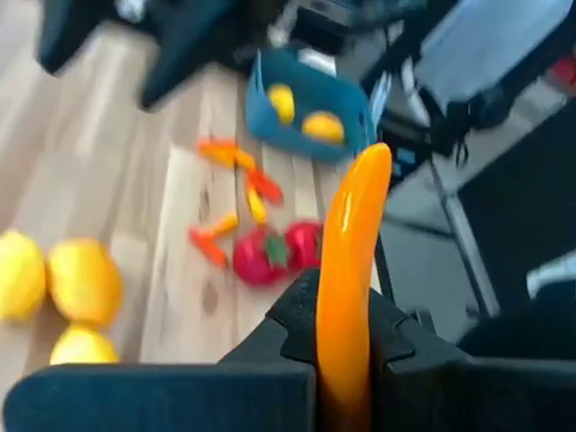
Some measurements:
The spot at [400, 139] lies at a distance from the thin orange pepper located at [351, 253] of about 0.77 meters.
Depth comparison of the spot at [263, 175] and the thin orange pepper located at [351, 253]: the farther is the spot at [263, 175].
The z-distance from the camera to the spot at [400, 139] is 0.79 meters.
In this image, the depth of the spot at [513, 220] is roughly 2.08 meters.
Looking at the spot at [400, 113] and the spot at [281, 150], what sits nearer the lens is the spot at [281, 150].
